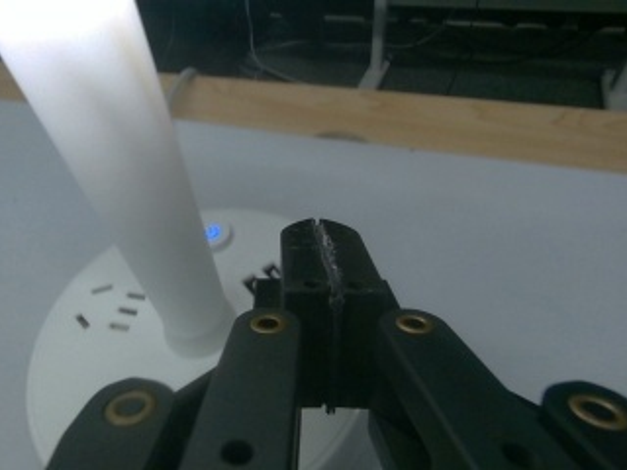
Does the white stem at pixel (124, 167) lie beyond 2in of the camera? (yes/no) yes
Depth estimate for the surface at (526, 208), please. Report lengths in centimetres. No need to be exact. Depth: 22cm.
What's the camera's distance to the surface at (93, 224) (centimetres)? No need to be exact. The surface at (93, 224) sits about 22cm away.
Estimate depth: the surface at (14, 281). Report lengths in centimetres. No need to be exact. The surface at (14, 281) sits about 19cm away.
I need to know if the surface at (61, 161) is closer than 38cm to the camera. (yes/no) yes
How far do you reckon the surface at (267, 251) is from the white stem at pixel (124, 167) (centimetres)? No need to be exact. Straight line: 9cm.
